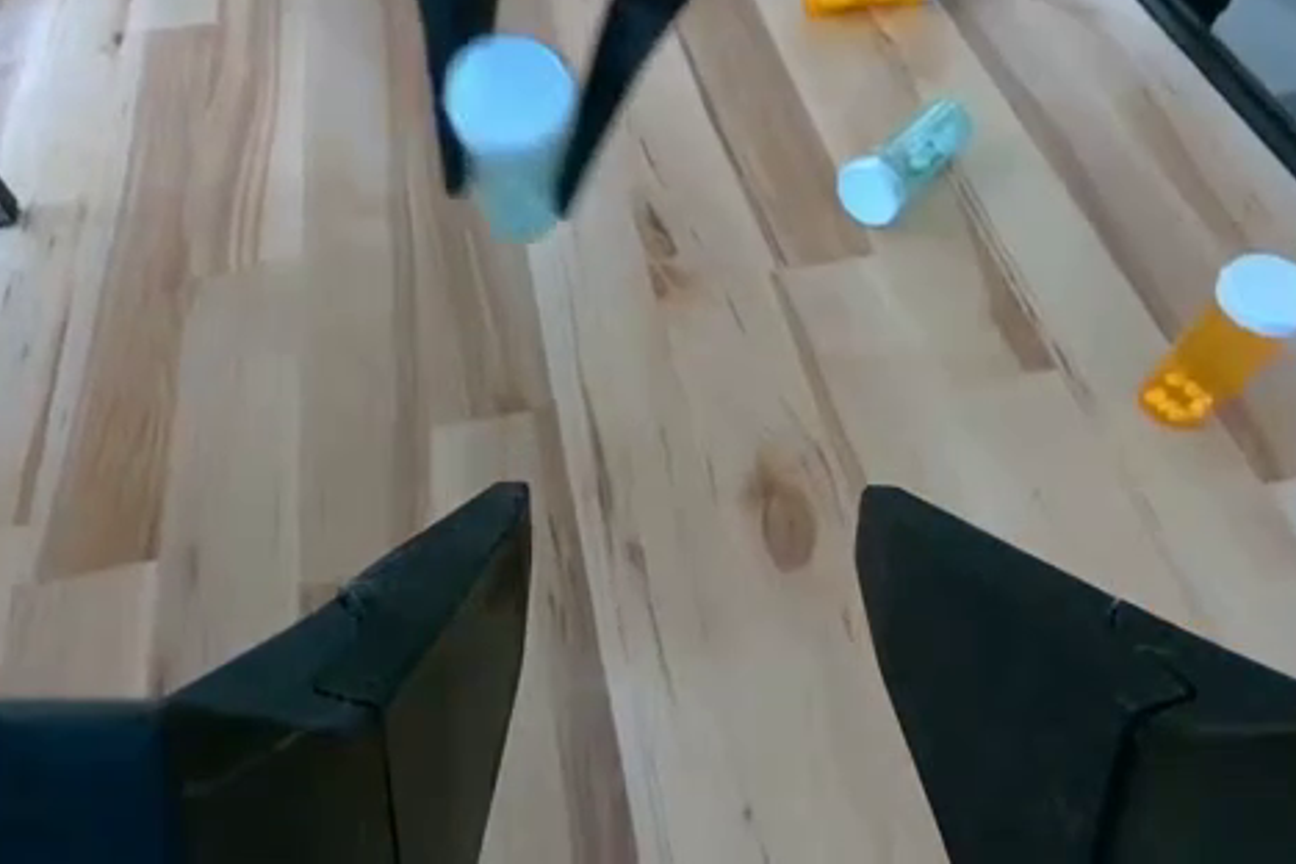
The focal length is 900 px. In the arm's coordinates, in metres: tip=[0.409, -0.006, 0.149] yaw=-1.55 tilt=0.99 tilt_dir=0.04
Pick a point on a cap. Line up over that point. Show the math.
Cap: at (533, 112)
Where the gripper would land: (693, 805)
Gap right in the image ≈ -0.031 m
Gap up in the image ≈ 0.109 m
Image right, in the arm's axes = (cos(yaw), sin(yaw)) = (cos(-1.55), sin(-1.55)) = (0.021, -1.000)
Image up, in the arm's axes = (-sin(yaw), cos(yaw)) = (1.000, 0.021)
Move = gap right × image right + gap up × image up = -0.031 × (0.021, -1.000) + 0.109 × (1.000, 0.021) = (0.108, 0.033) m
Goal = tip + move = (0.409, -0.006) + (0.108, 0.033) = (0.517, 0.027) m
Length of the move = √(0.108² + 0.033²) = 0.113 m
Lined up to begin with (within 0.02 m)? 0.113 ≥ 0.02, so no
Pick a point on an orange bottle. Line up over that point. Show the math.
Orange bottle: at (1266, 308)
Where the gripper would land: (693, 805)
Gap right in the image ≈ 0.169 m
Gap up in the image ≈ 0.117 m
Image right, in the arm's axes = (cos(yaw), sin(yaw)) = (cos(-1.55), sin(-1.55)) = (0.021, -1.000)
Image up, in the arm's axes = (-sin(yaw), cos(yaw)) = (1.000, 0.021)
Move = gap right × image right + gap up × image up = 0.169 × (0.021, -1.000) + 0.117 × (1.000, 0.021) = (0.121, -0.167) m
Goal = tip + move = (0.409, -0.006) + (0.121, -0.167) = (0.530, -0.173) m
Length of the move = √(0.121² + (-0.167)²) = 0.206 m
Lined up to begin with (within 0.02 m)? 0.206 ≥ 0.02, so no
